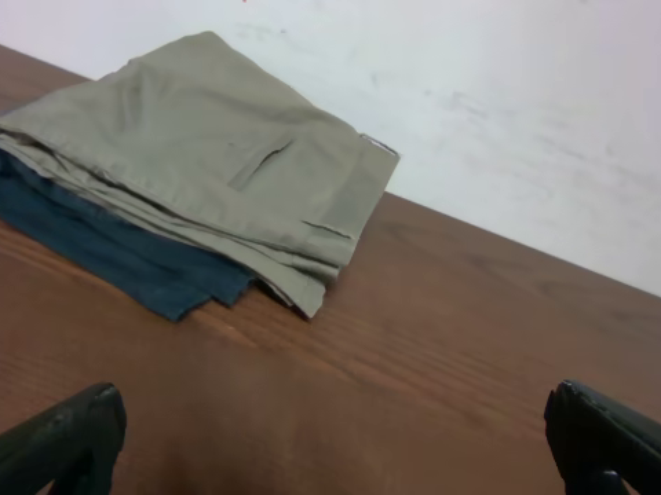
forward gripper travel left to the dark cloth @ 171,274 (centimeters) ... 21
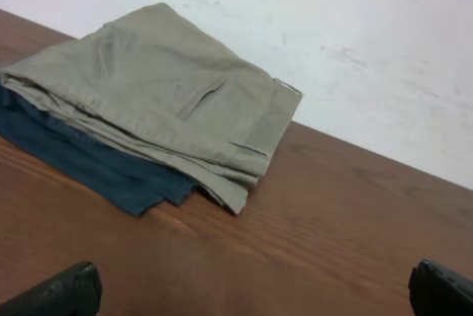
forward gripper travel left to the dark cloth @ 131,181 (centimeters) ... 20
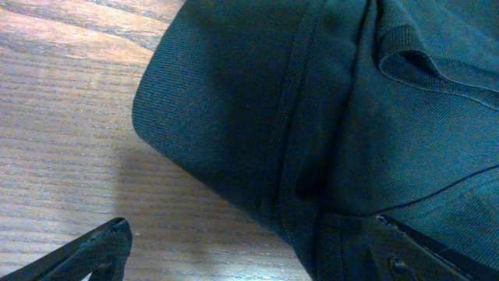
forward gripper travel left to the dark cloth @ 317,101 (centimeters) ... 4
